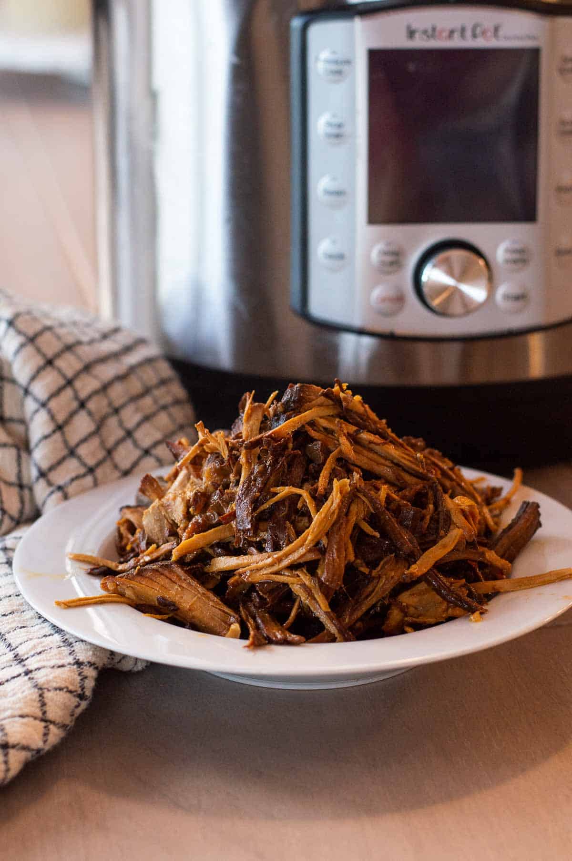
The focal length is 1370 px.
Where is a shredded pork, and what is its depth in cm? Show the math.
Pixel: (313, 529)
Opposite edges: (72, 556), (536, 525)
Apparent size = √((536 − 72)² + (556 − 525)²) = 465 px
True size ≈ 15.8 cm
Distance = focal length × true size ÷ apparent size = 1370 × 15.8 ÷ 465 = 46.6 cm
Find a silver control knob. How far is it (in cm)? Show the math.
Pixel: (453, 279)
Opposite edges: (417, 264), (488, 295)
Apparent size = √((488 − 417)² + (295 − 264)²) = 77 px
True size ≈ 3.2 cm
Distance = focal length × true size ÷ apparent size = 1370 × 3.2 ÷ 77 = 56.9 cm
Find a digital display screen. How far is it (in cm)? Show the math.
Pixel: (453, 134)
Opposite edges: (411, 222), (494, 48)
Apparent size = √((494 − 411)² + (222 − 48)²) = 193 px
True size ≈ 7.9 cm
Distance = focal length × true size ÷ apparent size = 1370 × 7.9 ÷ 193 = 56.1 cm
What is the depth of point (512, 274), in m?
0.573
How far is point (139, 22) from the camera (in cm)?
60.2
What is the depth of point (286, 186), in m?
0.579
